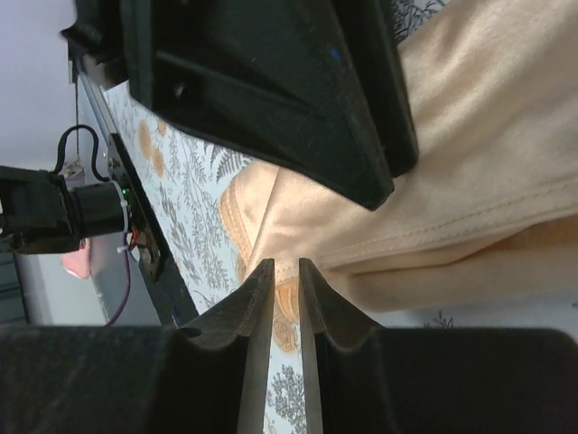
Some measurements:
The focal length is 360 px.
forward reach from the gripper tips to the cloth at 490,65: 16 millimetres
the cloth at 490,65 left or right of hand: right
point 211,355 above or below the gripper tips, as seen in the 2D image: below
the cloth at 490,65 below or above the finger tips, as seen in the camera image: above
